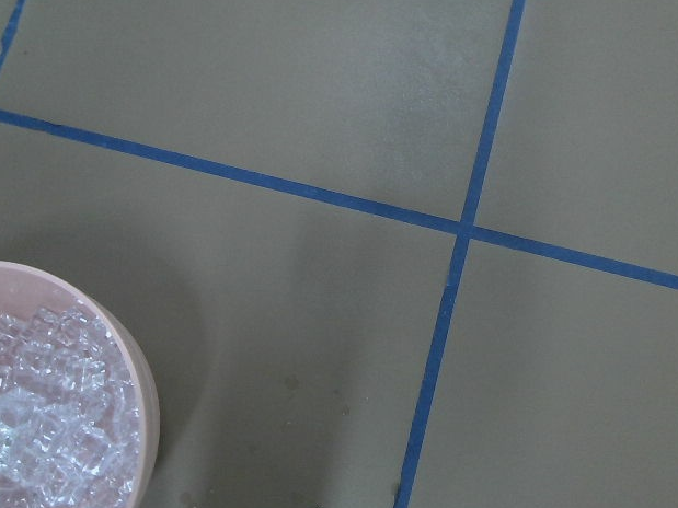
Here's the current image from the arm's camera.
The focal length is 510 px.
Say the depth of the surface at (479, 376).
Around 362 millimeters.

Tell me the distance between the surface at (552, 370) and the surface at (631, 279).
Around 90 millimeters.

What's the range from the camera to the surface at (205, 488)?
Around 356 millimeters.

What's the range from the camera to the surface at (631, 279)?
Around 369 millimeters.

